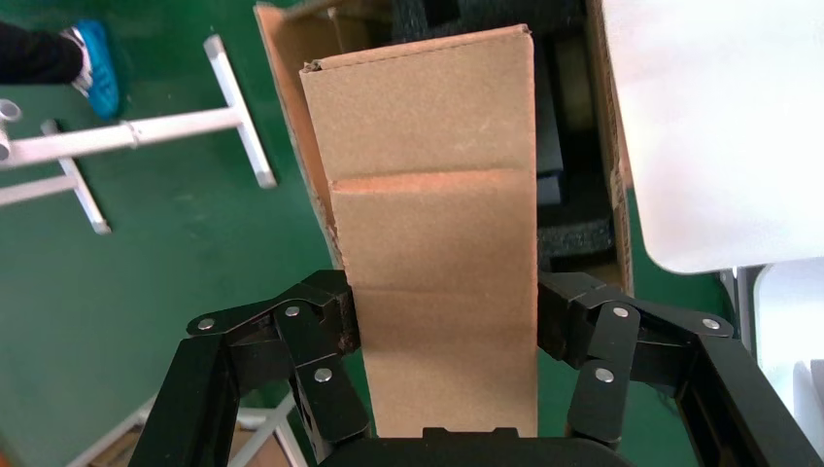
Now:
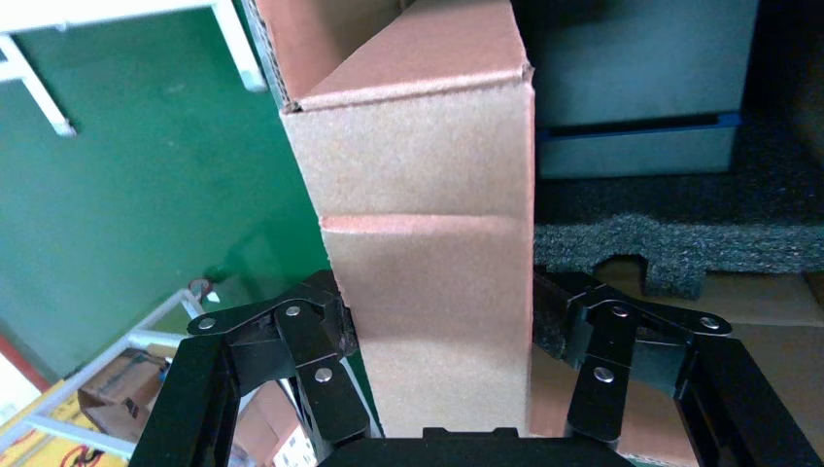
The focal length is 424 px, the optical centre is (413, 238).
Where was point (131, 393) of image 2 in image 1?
hidden
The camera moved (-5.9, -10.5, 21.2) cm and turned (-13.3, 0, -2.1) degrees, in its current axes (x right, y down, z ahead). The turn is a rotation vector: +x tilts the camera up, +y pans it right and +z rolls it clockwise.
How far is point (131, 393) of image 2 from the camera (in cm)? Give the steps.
Match in image 1: hidden, so can't triangulate
Depth ~ 141.6 cm
